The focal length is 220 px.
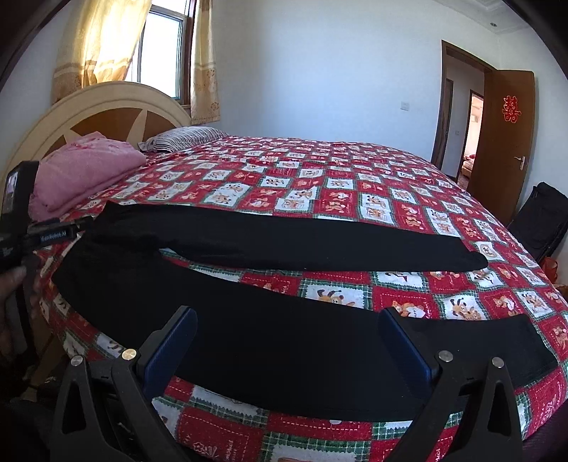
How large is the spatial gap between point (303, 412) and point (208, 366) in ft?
0.34

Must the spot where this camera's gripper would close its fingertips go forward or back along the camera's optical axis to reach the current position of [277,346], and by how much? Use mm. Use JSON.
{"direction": "forward", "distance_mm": 77}

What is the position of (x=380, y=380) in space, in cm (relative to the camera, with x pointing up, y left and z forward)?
(-13.3, -9.2, 16.9)

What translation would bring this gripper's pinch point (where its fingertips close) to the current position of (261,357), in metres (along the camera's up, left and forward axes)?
(-0.076, 0.025, 0.067)

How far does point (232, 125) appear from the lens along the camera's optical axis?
227.6 centimetres

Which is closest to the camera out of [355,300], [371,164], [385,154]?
[355,300]

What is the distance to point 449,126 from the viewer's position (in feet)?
9.09

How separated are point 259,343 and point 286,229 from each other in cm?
22.3

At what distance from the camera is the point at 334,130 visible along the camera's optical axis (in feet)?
7.00

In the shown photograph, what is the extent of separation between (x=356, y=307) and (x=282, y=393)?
0.13 m

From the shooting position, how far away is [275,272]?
0.30 m

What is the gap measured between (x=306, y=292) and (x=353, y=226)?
189mm

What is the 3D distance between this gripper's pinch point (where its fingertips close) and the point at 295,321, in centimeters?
11.1

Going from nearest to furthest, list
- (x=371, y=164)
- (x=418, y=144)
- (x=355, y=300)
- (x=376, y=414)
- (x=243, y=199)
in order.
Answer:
1. (x=376, y=414)
2. (x=355, y=300)
3. (x=243, y=199)
4. (x=371, y=164)
5. (x=418, y=144)

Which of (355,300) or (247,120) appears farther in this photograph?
(247,120)

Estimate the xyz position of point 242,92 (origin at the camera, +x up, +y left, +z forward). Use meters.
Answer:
(1.743, 0.496, 2.026)

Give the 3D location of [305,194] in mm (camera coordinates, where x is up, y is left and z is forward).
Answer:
(128, -50, 549)

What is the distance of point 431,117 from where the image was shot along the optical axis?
5.712ft

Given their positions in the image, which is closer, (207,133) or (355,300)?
(355,300)

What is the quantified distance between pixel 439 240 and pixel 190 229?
1.625 ft

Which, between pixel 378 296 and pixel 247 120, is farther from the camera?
pixel 247 120

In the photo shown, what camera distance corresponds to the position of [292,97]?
200.5cm

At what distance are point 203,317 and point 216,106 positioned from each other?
2.05m

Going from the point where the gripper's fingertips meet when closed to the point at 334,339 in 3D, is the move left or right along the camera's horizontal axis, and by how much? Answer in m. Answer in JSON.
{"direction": "right", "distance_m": 0.049}

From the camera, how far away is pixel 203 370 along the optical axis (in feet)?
0.61

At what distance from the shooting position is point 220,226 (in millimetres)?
386

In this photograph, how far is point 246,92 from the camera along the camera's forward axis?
202.9cm
